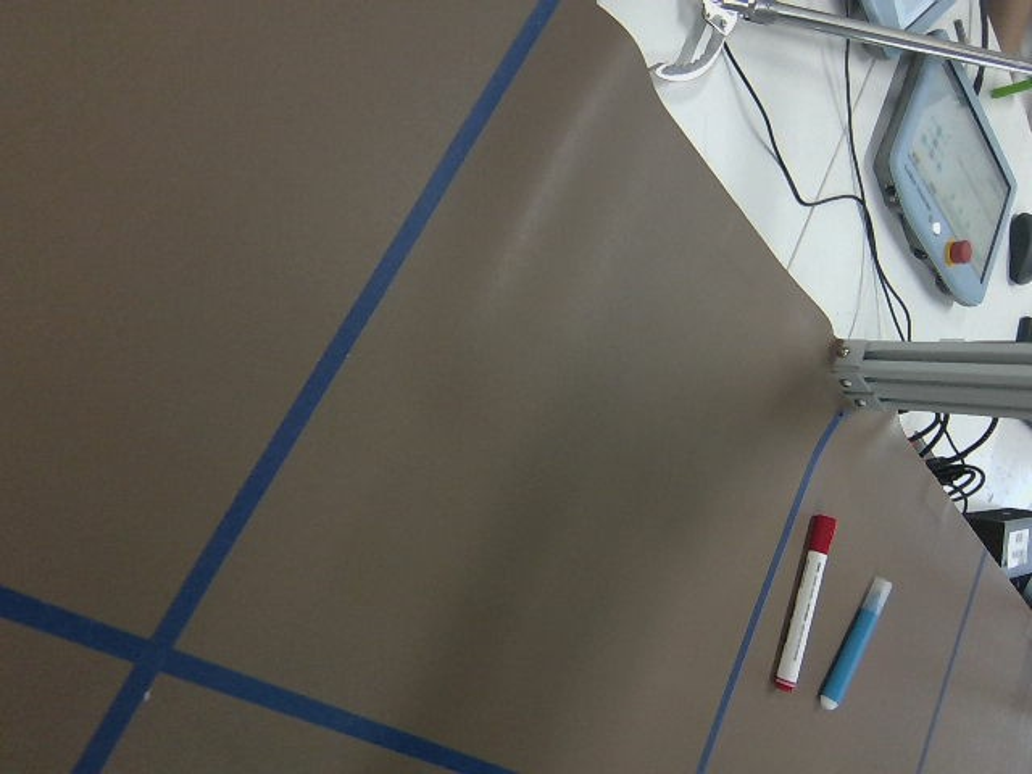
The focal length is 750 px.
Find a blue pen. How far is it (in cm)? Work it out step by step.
Location: (840, 676)
Edges: (826, 709), (883, 579)
Span in the image = sqrt((883 - 826)^2 + (709 - 579)^2) = 142 px
Actual span: about 13.3 cm
Distance from the camera = focal length * actual span / span in the image = 750 * 13.3 / 142 = 70.2 cm
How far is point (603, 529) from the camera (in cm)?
46.4
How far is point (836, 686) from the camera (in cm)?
64.2
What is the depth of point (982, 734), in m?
0.903
